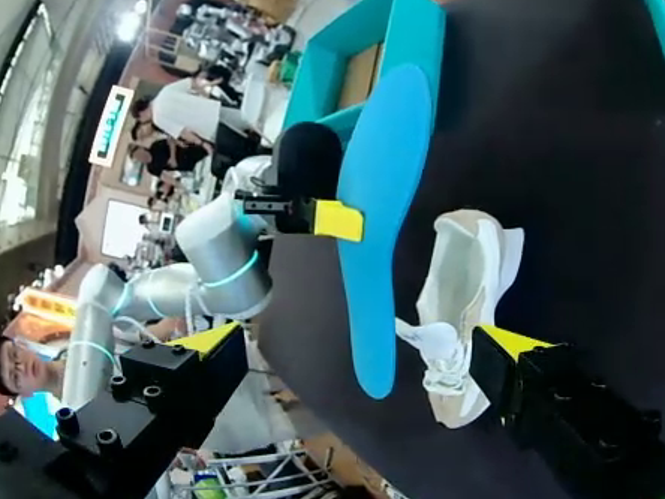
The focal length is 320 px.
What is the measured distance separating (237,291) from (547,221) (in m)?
0.433

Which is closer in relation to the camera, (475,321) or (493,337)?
(493,337)

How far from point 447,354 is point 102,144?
7.618m

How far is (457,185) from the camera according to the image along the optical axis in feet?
1.492

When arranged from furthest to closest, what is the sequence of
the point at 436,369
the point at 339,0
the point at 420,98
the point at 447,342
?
the point at 339,0, the point at 436,369, the point at 447,342, the point at 420,98

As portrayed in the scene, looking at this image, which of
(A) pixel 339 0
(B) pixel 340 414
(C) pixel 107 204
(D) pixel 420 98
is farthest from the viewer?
(C) pixel 107 204

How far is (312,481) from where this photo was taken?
67.97 inches

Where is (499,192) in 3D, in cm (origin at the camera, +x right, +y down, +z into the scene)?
(23.3, -7.6, 39.2)

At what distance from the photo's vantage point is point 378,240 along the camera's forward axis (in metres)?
0.209

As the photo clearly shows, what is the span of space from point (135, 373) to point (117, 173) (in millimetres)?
7437

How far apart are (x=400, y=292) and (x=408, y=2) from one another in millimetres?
530

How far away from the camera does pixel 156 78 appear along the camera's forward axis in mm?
5363

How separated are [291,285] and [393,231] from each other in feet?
2.299

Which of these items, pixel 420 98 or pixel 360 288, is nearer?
pixel 420 98

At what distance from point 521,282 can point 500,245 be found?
69 millimetres

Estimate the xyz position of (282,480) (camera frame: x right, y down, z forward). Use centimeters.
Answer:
(-36.6, 154.8, 167.6)

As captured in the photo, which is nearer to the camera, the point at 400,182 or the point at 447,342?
the point at 400,182

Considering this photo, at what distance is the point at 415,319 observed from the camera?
0.495 metres

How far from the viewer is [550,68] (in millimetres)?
314

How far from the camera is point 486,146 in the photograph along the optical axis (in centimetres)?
41.3

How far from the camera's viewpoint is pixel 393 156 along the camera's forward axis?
7.73 inches

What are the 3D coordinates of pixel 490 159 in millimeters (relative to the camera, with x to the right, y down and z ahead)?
(231, -128, 406)

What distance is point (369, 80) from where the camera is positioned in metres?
0.680
